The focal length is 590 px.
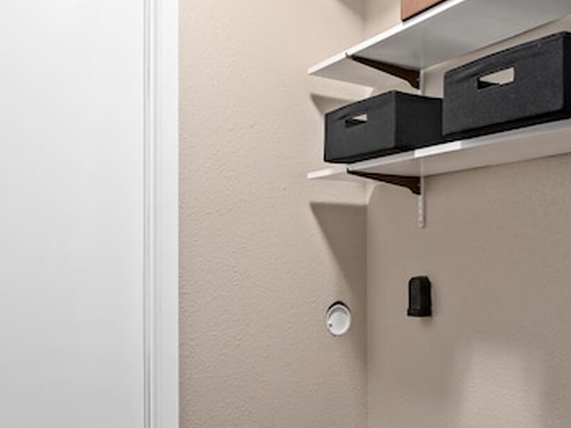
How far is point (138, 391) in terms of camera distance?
1.81 m

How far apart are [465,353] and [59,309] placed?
1208 mm

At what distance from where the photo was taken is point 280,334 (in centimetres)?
201

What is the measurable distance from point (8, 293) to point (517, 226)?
142 cm

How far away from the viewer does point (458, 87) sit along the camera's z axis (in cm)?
134

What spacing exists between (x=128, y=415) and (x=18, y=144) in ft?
2.78

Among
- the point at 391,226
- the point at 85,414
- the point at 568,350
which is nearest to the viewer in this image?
the point at 568,350

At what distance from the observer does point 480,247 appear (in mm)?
1736

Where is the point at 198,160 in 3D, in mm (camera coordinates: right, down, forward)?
(-269, -164, 1905)

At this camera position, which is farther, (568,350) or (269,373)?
(269,373)

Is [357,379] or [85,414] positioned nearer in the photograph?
[85,414]

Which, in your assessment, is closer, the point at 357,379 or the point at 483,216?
the point at 483,216

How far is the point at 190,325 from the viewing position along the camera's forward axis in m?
1.85

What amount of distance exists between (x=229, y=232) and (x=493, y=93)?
0.98m

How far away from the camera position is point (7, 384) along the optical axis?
1632 mm

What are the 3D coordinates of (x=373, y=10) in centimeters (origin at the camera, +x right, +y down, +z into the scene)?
(33, -75, 224)

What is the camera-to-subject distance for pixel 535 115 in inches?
45.3

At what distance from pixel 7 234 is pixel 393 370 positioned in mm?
1306

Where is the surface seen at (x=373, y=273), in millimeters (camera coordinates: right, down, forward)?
(332, 224, 2182)

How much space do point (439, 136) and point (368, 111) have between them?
0.68 ft

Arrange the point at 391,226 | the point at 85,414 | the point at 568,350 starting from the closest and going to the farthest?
1. the point at 568,350
2. the point at 85,414
3. the point at 391,226

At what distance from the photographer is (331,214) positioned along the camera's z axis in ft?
7.05

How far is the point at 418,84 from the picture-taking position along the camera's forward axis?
6.56ft
